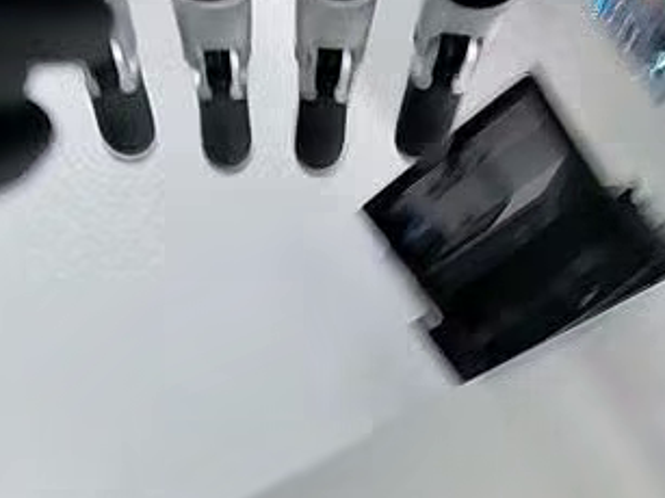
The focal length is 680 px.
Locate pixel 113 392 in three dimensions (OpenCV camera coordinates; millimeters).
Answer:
(-258, 170, 779)

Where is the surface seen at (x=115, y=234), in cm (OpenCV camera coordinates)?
(-27.5, -1.8, 84.7)

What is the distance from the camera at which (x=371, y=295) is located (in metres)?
1.026

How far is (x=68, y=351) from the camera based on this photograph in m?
0.768

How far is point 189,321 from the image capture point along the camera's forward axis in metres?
0.859

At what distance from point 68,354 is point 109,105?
0.670m

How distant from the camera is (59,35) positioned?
0.057 m

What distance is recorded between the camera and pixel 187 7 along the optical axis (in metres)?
0.146

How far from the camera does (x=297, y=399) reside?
2.945 feet

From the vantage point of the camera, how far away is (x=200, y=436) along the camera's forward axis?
81.3cm

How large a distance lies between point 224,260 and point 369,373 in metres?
0.261

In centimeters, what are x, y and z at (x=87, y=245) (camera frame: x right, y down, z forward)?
(-30.4, -0.4, 82.4)

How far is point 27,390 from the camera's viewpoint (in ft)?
2.399

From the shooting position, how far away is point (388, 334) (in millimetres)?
1015
